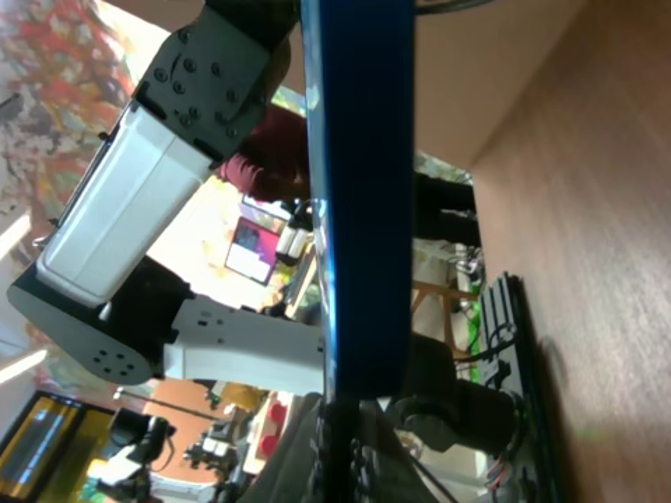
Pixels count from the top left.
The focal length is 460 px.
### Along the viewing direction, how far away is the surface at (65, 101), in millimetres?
approx. 2438 millimetres

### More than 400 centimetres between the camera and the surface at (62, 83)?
no

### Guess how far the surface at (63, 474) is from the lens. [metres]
approx. 3.599 metres

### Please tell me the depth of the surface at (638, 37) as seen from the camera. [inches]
approx. 20.5 inches

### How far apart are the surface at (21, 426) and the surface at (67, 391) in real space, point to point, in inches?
approx. 15.4 inches

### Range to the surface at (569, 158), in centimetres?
approx. 56.5 centimetres

